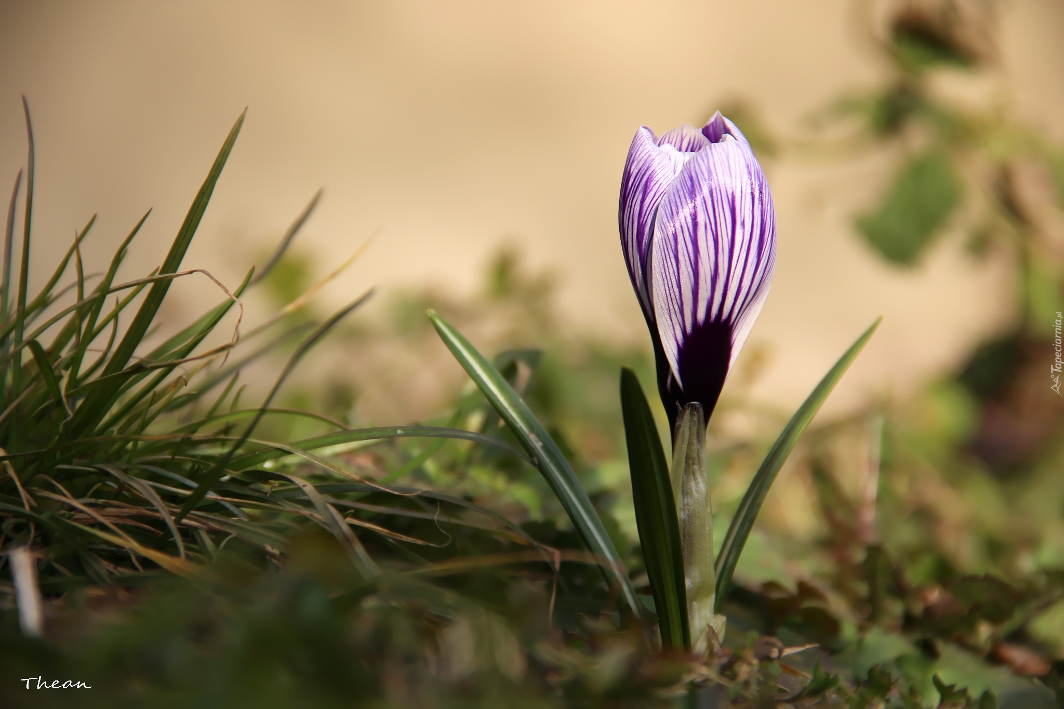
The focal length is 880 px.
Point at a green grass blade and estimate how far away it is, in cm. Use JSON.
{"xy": [24, 284], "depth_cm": 13.7}
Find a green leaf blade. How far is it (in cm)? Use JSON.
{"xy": [540, 453], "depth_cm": 13.1}
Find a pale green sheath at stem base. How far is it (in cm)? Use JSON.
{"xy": [695, 526], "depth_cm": 12.1}
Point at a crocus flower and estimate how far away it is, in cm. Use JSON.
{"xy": [697, 252], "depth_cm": 11.7}
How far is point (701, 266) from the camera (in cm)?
11.7
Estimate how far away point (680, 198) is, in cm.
11.7
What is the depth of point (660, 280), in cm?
11.9
